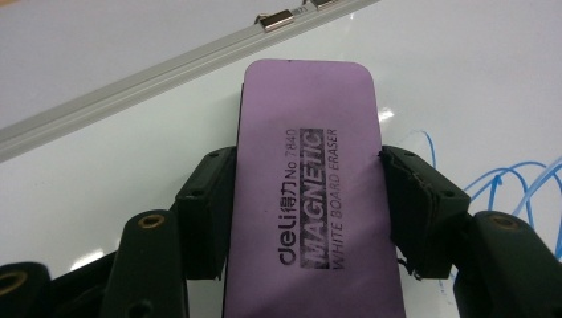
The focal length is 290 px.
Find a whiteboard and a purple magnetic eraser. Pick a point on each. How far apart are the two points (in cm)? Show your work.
Whiteboard: pixel (461, 58), depth: about 15.0 cm
Purple magnetic eraser: pixel (313, 266), depth: about 7.6 cm
Difference in the image plane: about 11.9 cm
Depth difference = 15.0 - 7.6 = 7.4 cm
Straight-line distance = sqrt(difference in the image plane^2 + depth difference^2) = sqrt(11.9^2 + 7.4^2) = 14.0 cm
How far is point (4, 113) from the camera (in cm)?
15.4
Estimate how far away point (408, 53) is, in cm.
15.2
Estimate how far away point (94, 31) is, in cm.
17.7
